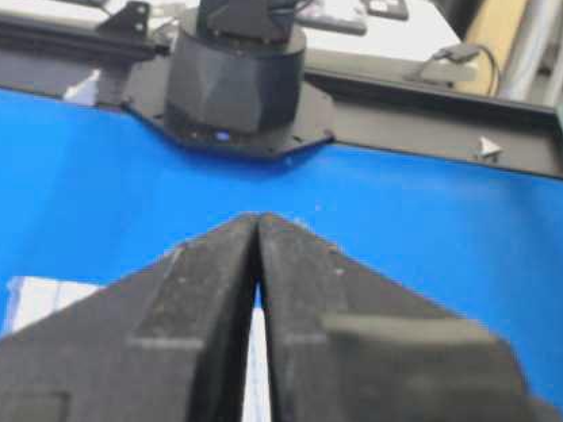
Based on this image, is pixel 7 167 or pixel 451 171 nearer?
pixel 7 167

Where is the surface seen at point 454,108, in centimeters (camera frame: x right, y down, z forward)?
(19.4, -11.5, 99.2)

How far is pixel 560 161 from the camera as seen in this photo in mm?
934

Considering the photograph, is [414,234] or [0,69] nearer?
[414,234]

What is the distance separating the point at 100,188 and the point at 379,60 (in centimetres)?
53.9

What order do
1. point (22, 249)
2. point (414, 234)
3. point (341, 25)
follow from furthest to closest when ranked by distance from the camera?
point (341, 25) > point (414, 234) > point (22, 249)

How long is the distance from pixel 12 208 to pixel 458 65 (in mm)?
690

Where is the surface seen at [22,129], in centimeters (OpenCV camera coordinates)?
(-22.6, -7.1, 76.2)

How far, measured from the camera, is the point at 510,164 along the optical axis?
35.65 inches

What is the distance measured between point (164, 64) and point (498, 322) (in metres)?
0.46

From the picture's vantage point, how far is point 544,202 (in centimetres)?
84.0

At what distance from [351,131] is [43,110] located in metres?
0.30

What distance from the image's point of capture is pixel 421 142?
91.0 cm

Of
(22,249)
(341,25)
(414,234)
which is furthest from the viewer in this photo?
(341,25)

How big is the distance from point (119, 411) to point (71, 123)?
0.75m

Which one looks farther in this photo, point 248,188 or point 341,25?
point 341,25

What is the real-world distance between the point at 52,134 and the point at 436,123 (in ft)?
1.37

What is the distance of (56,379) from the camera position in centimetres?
7.3

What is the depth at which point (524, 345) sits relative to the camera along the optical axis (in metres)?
0.63

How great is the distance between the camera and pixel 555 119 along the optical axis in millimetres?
1008

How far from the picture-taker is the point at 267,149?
0.79 meters

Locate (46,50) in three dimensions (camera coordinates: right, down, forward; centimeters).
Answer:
(-25.2, -17.2, 93.9)

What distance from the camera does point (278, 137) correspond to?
0.82 meters
